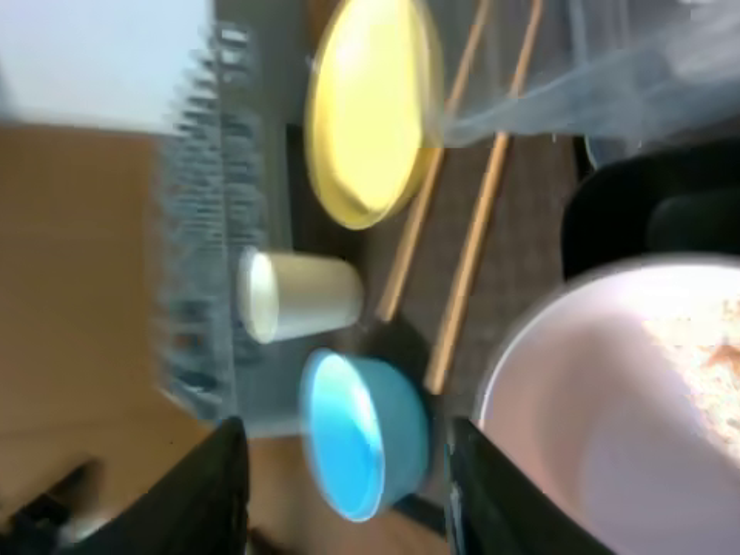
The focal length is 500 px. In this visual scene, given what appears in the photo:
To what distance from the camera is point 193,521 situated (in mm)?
61

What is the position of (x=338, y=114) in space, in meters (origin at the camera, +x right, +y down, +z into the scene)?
(-0.029, -0.146, 0.447)

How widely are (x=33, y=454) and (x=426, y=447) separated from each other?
0.911 meters

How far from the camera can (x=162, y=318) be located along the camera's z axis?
0.877 metres

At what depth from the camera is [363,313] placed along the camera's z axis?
0.427 m

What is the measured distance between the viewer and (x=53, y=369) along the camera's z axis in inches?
36.90

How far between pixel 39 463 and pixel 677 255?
3.611 feet

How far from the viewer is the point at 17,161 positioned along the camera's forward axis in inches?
36.52

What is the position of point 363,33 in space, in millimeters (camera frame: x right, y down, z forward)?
(-6, -197, 401)

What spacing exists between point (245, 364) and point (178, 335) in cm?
46.4

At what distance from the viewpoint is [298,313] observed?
397 mm

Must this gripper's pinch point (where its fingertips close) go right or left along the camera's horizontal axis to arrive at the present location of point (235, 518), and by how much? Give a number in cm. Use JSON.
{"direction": "left", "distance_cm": 1.7}

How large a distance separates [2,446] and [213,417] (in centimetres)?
64.4

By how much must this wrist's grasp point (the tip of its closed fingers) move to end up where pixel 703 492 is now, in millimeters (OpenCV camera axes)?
(124, 42, 89)

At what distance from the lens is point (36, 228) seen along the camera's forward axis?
0.934 metres

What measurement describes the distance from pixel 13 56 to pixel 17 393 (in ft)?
1.976

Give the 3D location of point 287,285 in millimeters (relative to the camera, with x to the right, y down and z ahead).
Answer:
(-65, 7, 389)

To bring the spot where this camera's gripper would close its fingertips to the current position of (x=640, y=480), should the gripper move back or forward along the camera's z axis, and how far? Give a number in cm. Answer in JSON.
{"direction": "forward", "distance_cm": 9.8}

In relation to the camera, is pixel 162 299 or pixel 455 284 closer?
pixel 455 284

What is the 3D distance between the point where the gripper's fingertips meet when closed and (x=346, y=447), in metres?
0.342

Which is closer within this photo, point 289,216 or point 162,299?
point 289,216

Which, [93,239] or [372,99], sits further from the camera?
[93,239]

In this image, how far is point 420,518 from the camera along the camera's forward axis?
356 mm

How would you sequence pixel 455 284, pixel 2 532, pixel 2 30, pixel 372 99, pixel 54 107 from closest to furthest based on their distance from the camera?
1. pixel 455 284
2. pixel 372 99
3. pixel 2 532
4. pixel 2 30
5. pixel 54 107

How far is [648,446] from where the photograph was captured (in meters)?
0.193

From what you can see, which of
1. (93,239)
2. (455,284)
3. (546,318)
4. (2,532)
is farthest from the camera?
(93,239)

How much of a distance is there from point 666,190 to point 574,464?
114mm
